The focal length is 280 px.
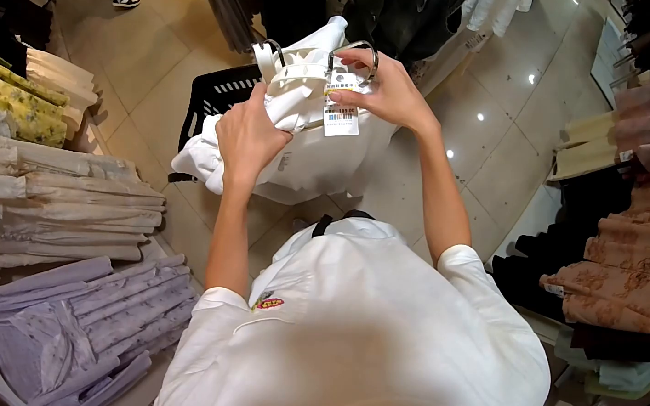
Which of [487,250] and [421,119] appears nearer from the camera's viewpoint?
[421,119]

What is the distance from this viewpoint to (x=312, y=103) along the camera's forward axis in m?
0.371

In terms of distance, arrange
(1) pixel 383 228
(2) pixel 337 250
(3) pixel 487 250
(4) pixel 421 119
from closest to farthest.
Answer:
(4) pixel 421 119 < (2) pixel 337 250 < (1) pixel 383 228 < (3) pixel 487 250

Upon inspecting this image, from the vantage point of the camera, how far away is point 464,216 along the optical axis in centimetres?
36.8

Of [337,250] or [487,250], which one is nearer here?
[337,250]

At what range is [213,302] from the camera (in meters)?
0.352

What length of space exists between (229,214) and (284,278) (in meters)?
0.134

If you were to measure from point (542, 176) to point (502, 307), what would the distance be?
1658 millimetres

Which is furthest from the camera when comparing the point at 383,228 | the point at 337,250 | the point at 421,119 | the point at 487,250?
the point at 487,250

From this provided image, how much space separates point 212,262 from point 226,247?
38 millimetres

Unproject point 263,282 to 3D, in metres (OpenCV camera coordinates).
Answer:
(-0.097, 0.128, 0.430)

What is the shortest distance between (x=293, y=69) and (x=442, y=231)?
0.952 ft

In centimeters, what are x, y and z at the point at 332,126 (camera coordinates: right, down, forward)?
(1.1, -10.0, 36.3)

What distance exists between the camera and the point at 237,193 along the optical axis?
330 millimetres

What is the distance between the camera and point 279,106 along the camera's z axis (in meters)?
0.341

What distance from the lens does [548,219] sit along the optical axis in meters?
1.396

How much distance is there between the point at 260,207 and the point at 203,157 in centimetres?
97.8

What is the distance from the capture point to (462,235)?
0.371 meters

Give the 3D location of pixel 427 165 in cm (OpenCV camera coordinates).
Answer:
(13.4, -4.7, 35.0)

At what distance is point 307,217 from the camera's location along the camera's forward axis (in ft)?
4.639

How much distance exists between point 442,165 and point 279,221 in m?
1.155

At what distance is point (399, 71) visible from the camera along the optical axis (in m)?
0.310
